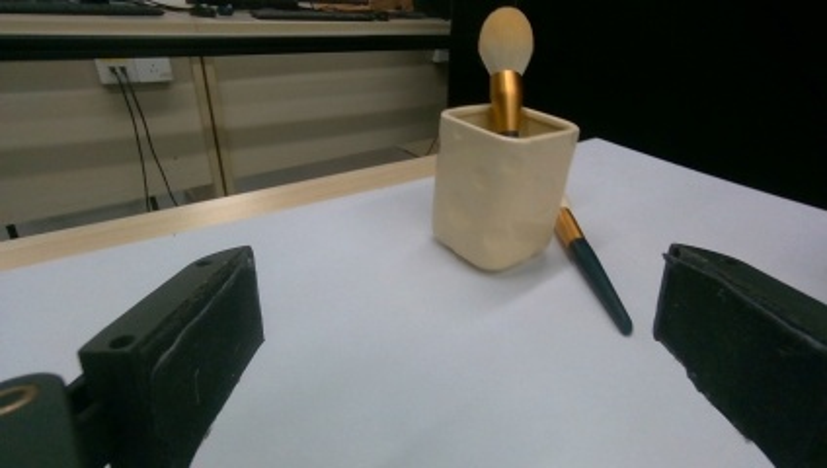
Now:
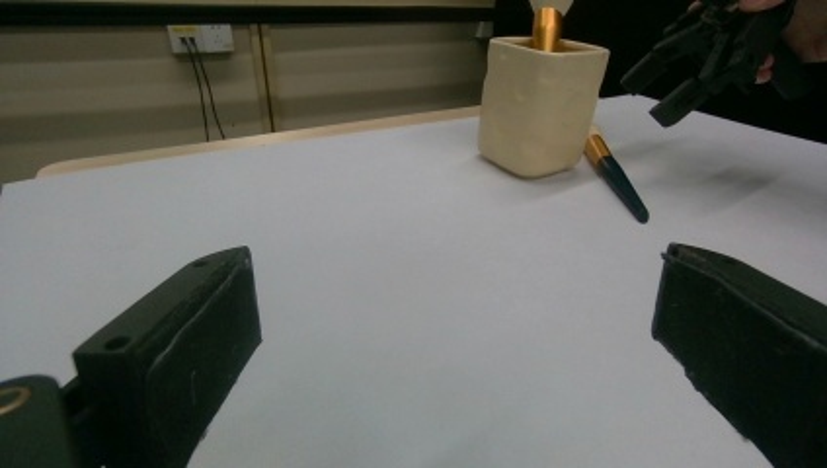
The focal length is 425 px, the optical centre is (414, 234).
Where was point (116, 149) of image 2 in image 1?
[36, 189]
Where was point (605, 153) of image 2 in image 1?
[577, 233]
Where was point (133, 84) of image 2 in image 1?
[55, 118]
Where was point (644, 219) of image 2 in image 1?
[627, 331]
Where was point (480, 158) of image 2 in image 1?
[437, 243]
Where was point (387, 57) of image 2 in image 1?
[341, 83]
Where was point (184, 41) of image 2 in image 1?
[113, 71]
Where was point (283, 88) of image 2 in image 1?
[230, 118]
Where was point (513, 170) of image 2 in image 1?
[474, 263]
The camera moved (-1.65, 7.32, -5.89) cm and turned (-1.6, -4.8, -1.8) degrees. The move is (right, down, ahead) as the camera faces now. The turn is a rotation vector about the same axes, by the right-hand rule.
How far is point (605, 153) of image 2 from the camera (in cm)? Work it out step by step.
In image 1: (577, 233)
Lens distortion: small
Corrected for the turn = (577, 233) rotated by (1.6, 4.8, 1.8) degrees = (619, 227)
Disparity in y = 227 - 153 = 74 px
Pixels from centre = 227 - 234 = -7 px
Depth = (focal length * move down - pixels from centre * move ahead) / disparity = (425 * 7.32 - (-7) * (-5.89)) / 74 = (3111 - 41.23) / 74 = 3069.77 / 74 = 41.5 cm
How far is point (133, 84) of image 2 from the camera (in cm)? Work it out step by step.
In image 1: (55, 118)
Lens distortion: small
Corrected for the turn = (55, 118) rotated by (1.6, 4.8, 1.8) degrees = (113, 103)
Disparity in x = 113 - 133 = -20 px
Pixels from centre = 113 - 414 = -301 px
Depth = (focal length * move right - pixels from centre * move ahead) / disparity = (425 * (-1.65) - (-301) * (-5.89)) / (-20) = (-701.25 - 1772.89) / (-20) = -2474.14 / (-20) = 123.7 cm
